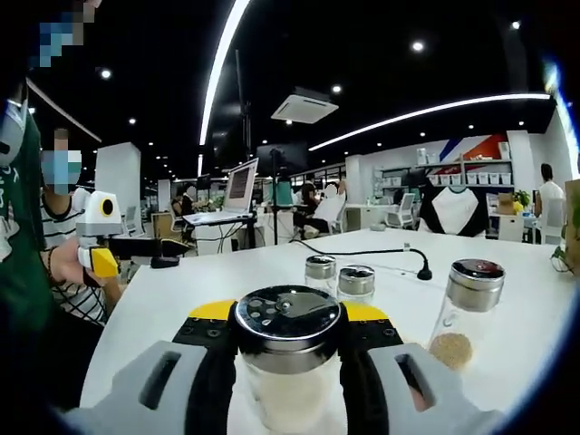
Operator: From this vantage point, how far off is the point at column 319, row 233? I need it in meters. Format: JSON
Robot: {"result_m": 2.41}
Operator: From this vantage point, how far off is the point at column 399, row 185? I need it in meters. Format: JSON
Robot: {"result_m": 4.60}
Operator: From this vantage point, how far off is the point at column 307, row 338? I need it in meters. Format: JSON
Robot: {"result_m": 0.06}
